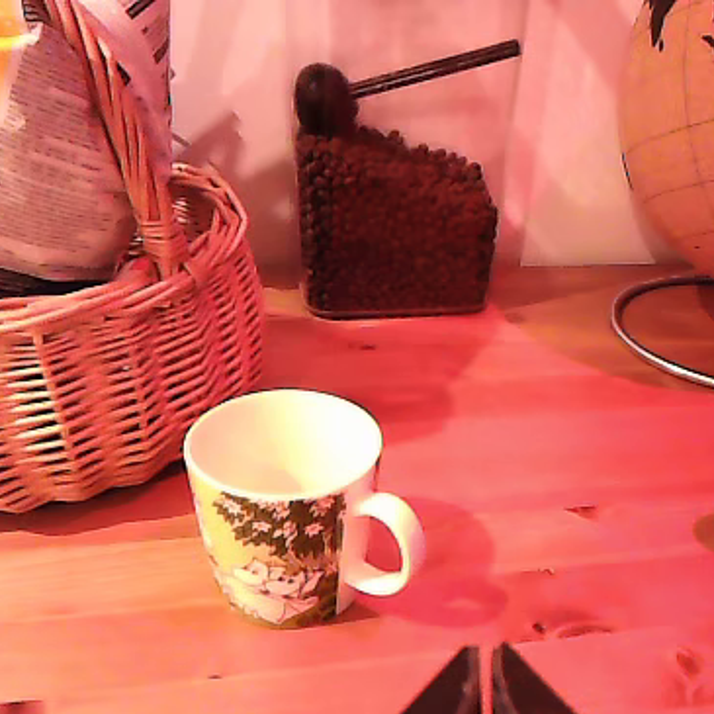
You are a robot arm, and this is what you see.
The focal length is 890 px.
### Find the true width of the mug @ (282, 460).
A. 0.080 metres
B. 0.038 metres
A

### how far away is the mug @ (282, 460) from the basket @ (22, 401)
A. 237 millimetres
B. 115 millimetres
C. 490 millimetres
B

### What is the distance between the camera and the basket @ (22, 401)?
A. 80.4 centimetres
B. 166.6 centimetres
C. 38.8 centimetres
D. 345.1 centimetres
C

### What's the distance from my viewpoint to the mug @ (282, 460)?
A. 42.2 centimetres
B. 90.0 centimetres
A

